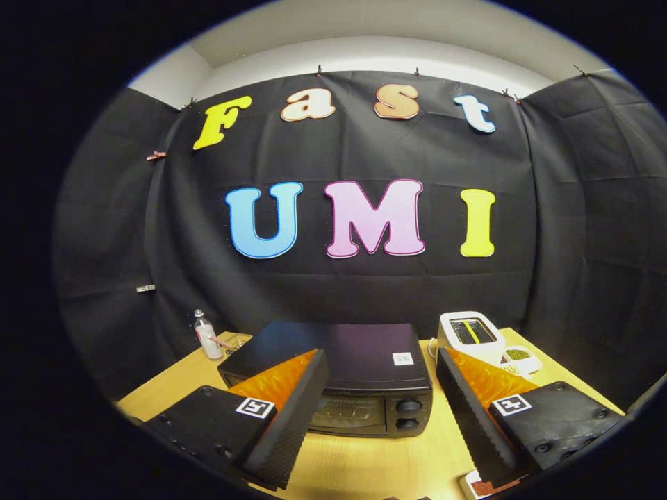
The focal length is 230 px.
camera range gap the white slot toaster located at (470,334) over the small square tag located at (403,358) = 91 millimetres
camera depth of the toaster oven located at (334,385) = 242 millimetres
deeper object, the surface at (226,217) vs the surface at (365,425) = the surface at (226,217)
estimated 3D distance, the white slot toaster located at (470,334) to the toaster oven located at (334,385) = 316 millimetres
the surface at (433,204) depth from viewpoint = 765 millimetres
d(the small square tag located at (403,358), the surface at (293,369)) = 235 millimetres
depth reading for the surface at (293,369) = 115 millimetres
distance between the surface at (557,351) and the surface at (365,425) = 1058 millimetres
